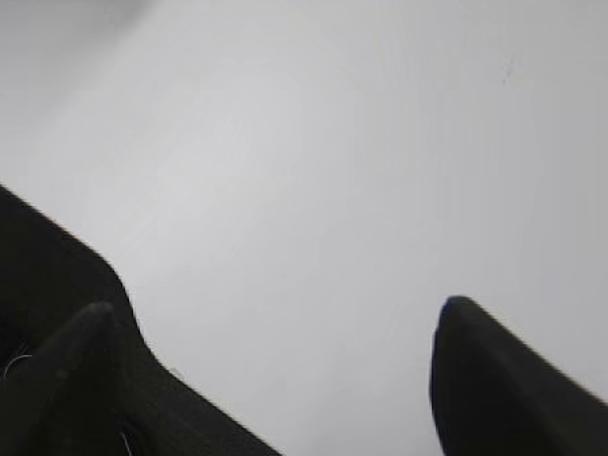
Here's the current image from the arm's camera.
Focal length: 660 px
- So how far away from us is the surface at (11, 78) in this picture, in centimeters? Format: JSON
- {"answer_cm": 33}
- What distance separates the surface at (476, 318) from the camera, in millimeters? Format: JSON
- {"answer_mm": 110}
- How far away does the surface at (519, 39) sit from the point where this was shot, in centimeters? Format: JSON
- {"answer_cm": 36}
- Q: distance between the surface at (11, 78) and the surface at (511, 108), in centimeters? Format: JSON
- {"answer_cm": 26}
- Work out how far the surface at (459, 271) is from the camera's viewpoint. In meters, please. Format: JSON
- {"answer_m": 0.32}
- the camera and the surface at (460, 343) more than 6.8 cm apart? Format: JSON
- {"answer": true}
